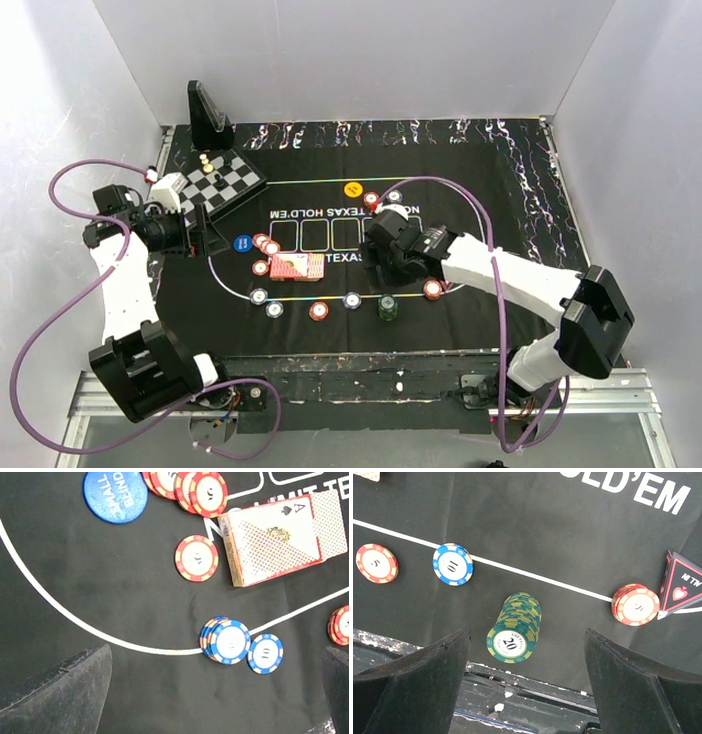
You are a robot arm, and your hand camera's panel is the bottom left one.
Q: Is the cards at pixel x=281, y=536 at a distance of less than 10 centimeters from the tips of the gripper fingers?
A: No
